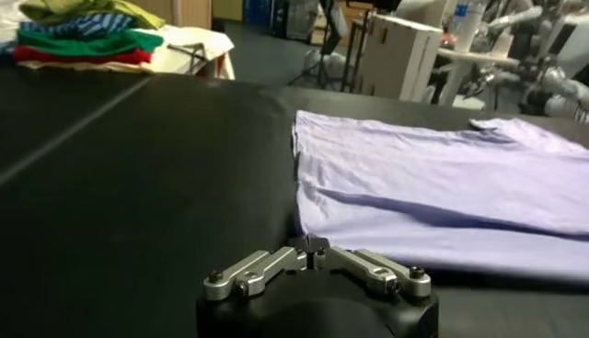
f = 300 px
pixel of the shirt = (442,185)
